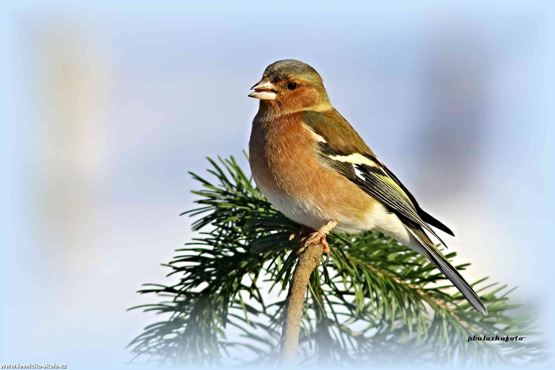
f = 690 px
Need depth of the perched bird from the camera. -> ~30.2 cm
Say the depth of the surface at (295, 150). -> ~29.9 cm
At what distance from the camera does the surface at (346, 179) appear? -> ~30.2 cm
